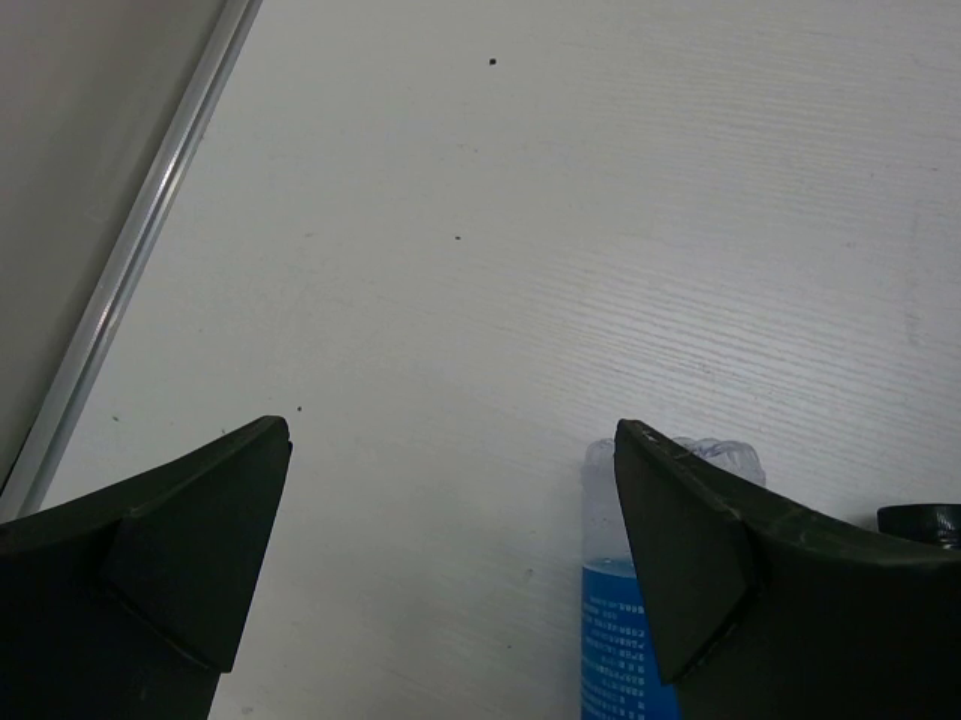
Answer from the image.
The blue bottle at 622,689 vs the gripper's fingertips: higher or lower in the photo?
Lower.
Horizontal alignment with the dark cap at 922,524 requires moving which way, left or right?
Right.
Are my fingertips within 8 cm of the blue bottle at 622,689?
No.
